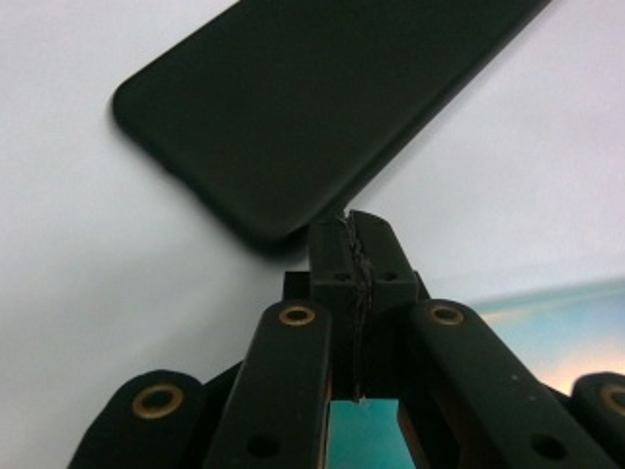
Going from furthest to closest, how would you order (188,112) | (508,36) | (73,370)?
(508,36) → (188,112) → (73,370)

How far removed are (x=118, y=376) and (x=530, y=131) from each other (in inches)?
5.34

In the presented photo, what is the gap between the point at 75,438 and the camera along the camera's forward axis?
9.6 centimetres

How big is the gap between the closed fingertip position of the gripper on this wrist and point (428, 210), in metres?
0.030

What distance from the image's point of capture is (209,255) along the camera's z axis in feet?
0.377

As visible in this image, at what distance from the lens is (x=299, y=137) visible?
0.393ft

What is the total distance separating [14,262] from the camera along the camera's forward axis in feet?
0.374

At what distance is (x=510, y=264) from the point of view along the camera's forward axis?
11.4 centimetres

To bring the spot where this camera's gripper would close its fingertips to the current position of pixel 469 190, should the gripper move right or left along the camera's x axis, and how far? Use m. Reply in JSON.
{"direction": "right", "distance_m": 0.037}

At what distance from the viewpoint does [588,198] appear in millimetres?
122

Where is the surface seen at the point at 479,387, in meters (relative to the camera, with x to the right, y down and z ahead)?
(0.021, 0.019, 0.053)

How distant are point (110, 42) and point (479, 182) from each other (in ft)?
0.438

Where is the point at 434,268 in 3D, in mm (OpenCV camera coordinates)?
(32, 9, 113)

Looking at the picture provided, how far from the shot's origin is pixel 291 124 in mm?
122

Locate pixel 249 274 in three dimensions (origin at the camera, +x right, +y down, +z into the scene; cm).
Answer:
(-1.7, 1.1, 11.2)

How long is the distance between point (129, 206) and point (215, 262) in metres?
0.032

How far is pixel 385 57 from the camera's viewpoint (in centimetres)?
13.2

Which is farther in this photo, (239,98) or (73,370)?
(239,98)

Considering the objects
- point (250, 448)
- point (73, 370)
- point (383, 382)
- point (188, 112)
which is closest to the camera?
point (250, 448)

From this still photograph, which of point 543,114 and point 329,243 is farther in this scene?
point 543,114

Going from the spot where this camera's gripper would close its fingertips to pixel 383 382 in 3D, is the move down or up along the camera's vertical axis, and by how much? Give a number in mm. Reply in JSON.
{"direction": "down", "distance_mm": 19}

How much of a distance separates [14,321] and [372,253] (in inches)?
3.69

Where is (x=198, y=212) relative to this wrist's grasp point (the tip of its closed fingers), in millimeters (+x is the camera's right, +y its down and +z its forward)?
(-40, -14, 6)

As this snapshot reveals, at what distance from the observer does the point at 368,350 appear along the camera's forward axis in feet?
0.248

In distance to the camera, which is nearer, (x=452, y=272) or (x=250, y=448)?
(x=250, y=448)

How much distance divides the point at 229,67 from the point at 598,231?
0.117 m

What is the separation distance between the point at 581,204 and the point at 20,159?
0.167 m
